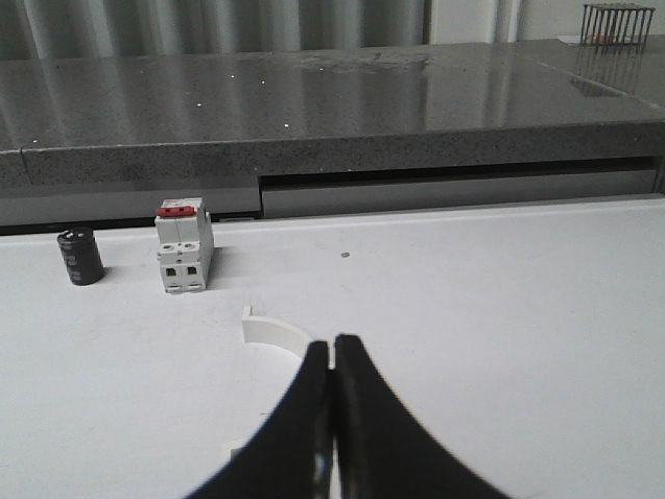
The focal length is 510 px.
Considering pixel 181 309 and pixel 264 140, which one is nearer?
pixel 181 309

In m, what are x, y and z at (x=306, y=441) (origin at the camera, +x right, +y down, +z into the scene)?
(-0.004, 0.028, 0.075)

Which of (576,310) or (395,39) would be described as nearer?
(576,310)

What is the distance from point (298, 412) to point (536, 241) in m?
0.49

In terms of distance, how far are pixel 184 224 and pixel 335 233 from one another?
0.544 feet

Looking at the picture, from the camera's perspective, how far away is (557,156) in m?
0.56

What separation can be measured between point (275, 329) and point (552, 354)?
203 mm

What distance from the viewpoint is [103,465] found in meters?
0.30

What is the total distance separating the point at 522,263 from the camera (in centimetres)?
48.5

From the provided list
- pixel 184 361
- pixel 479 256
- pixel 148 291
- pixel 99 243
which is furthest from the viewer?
pixel 99 243

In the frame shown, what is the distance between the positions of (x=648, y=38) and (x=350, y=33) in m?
0.60

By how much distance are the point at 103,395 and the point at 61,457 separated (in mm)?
50

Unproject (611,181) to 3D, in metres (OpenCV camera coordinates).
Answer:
(0.319, -0.079, 0.594)

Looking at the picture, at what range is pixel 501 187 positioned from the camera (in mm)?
587

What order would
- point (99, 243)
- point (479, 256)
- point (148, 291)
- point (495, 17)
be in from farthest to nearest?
1. point (495, 17)
2. point (99, 243)
3. point (479, 256)
4. point (148, 291)

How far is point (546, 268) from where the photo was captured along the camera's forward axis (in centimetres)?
47.5

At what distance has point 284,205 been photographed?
0.58 meters

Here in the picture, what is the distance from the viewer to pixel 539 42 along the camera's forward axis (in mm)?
1012

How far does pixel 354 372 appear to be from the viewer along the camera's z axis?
9.6 cm

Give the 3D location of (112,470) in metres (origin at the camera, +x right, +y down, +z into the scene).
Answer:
(-0.126, 0.127, 0.300)

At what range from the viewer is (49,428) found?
327mm

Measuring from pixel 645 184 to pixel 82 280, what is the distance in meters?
0.61

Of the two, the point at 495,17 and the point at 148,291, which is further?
the point at 495,17
